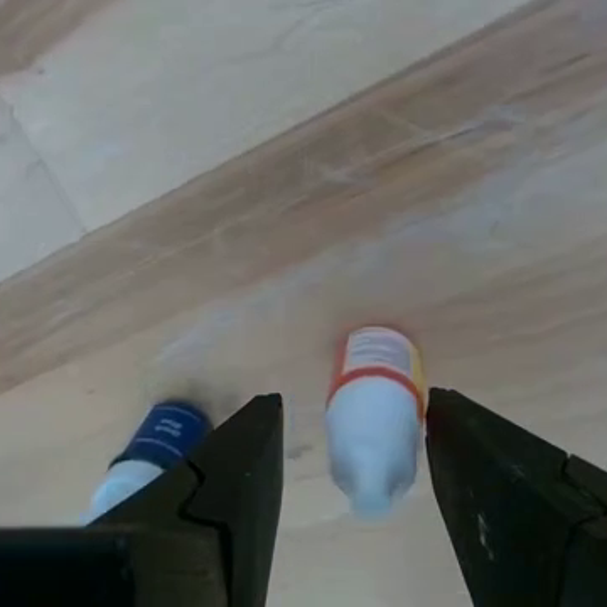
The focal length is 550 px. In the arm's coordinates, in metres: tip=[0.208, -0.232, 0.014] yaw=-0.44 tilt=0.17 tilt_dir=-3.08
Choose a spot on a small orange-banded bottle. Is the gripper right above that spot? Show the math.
Small orange-banded bottle: at (380, 386)
Going straight down, the gripper lands at: (350, 403)
Offset right in the picture ≈ 0.005 m
Offset up in the picture ≈ 0.008 m
Picture right, in the arm's axes = (cos(yaw), sin(yaw)) = (cos(-0.44), sin(-0.44)) = (0.905, -0.426)
Picture up, in the arm's axes = (-sin(yaw), cos(yaw)) = (0.426, 0.905)
Move = offset right × picture right + offset up × picture up = 0.005 × (0.905, -0.426) + 0.008 × (0.426, 0.905) = (0.008, 0.005) m
Target = tip + move = (0.208, -0.232) + (0.008, 0.005) = (0.216, -0.227) m
Length of the move = √(0.008² + 0.005²) = 0.009 m
Lined up (within 0.02 m)? 0.009 < 0.02, so yes
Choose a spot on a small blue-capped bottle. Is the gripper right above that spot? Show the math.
Small blue-capped bottle: at (177, 427)
Going straight down, the gripper lands at: (350, 403)
Offset right in the picture ≈ -0.041 m
Offset up in the picture ≈ -0.016 m
Picture right, in the arm's axes = (cos(yaw), sin(yaw)) = (cos(-0.44), sin(-0.44)) = (0.905, -0.426)
Picture up, in the arm's axes = (-sin(yaw), cos(yaw)) = (0.426, 0.905)
Move = offset right × picture right + offset up × picture up = -0.041 × (0.905, -0.426) + (-0.016) × (0.426, 0.905) = (-0.044, 0.003) m
Target = tip + move = (0.208, -0.232) + (-0.044, 0.003) = (0.164, -0.229) m
Length of the move = √((-0.044)² + 0.003²) = 0.044 m
Lined up (within 0.02 m)? 0.044 ≥ 0.02, so no
